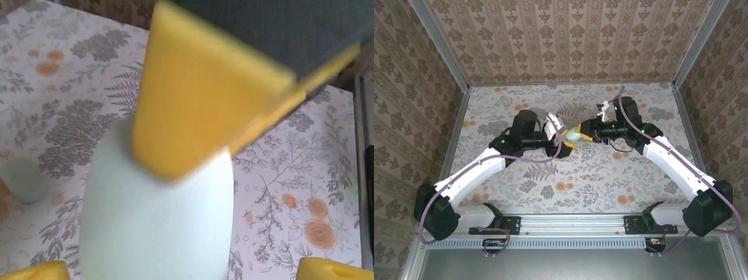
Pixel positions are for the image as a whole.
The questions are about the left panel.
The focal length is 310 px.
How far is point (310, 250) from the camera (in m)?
0.372
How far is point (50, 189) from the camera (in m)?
0.382
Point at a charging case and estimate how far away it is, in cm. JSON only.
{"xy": [159, 240], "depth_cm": 7.8}
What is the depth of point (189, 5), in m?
0.067
